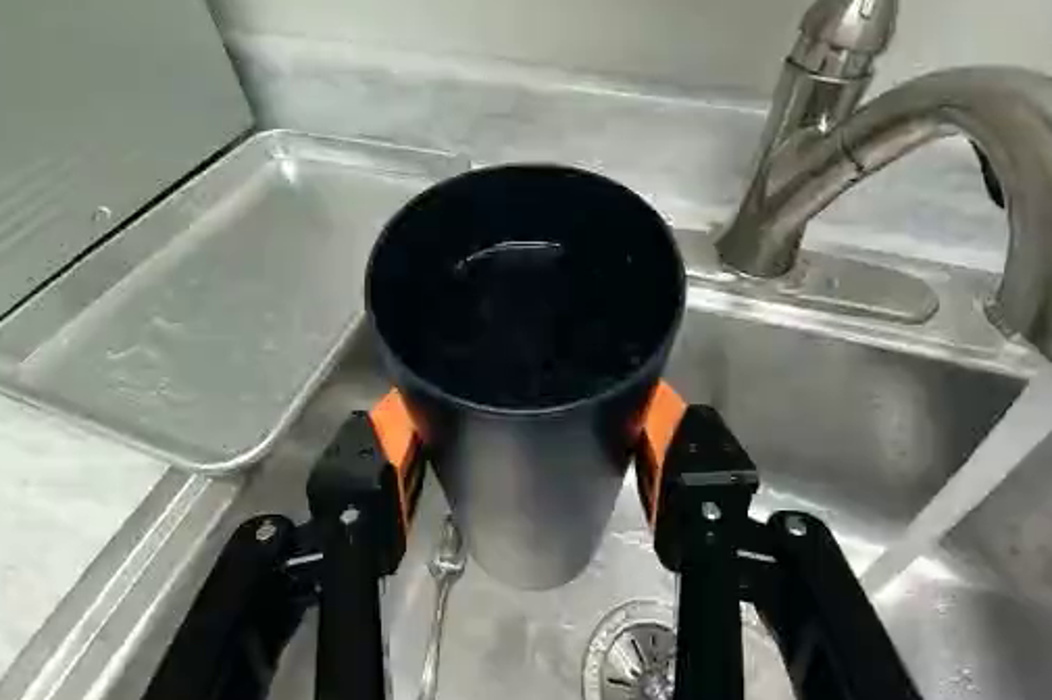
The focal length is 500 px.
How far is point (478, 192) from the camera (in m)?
0.133
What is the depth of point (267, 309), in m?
0.365
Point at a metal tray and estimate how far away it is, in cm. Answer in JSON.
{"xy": [184, 340], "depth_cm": 34.7}
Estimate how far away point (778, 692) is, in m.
0.370
